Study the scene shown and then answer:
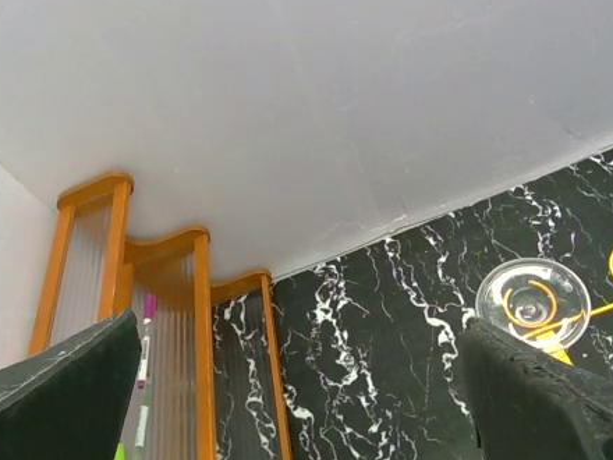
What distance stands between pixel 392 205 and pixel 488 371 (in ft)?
2.442

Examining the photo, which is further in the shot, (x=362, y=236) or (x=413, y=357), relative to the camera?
(x=362, y=236)

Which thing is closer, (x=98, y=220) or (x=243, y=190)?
(x=98, y=220)

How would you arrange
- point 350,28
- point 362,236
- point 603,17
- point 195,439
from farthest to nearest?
point 362,236
point 603,17
point 350,28
point 195,439

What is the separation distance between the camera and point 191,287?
30.02 inches

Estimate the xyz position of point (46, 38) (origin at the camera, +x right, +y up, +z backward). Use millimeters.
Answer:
(-275, 203, -581)

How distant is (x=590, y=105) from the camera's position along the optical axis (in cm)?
79.8

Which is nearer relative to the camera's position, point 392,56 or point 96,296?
point 96,296

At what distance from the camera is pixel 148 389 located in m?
0.652

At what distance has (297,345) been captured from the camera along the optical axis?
79.9 cm

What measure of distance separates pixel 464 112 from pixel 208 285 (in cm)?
42.5

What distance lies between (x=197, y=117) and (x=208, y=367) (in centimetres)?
30.7

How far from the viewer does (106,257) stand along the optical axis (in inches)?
24.43

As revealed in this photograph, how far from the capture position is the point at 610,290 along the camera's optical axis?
0.693 meters

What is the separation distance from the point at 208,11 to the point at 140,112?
0.148 meters

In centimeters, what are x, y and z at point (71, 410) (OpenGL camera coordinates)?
(-4.6, -3.5, -10.4)

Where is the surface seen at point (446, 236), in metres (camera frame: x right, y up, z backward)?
(0.213, -0.010, -0.832)

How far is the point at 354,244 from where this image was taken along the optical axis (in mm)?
876

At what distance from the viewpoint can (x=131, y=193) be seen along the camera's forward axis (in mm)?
711

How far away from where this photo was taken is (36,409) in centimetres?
9.1

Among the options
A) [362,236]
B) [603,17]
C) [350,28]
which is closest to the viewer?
[350,28]

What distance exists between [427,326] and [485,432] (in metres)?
0.642

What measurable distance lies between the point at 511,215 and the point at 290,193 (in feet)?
1.086
